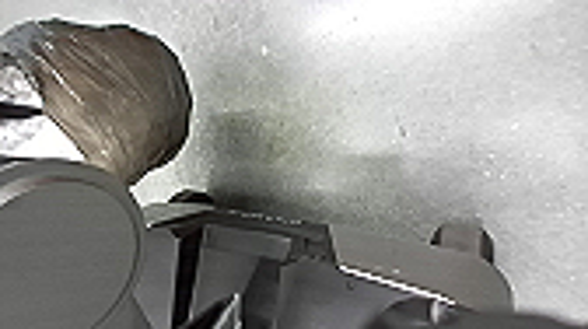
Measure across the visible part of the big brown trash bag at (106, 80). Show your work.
True size ≈ 20.0 cm
Opposite edges: (57, 125), (153, 37)
Apparent size = sqrt((153 - 57)^2 + (125 - 37)^2) = 130 px
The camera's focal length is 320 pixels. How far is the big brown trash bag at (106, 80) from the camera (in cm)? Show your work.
Depth = focal length * true size / apparent size = 320 * 20.0 / 130 = 49.2 cm
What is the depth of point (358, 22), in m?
0.60
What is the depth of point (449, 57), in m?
0.53
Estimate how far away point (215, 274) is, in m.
0.50
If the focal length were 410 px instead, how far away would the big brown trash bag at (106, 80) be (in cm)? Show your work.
Depth = focal length * true size / apparent size = 410 * 20.0 / 130 = 63.1 cm
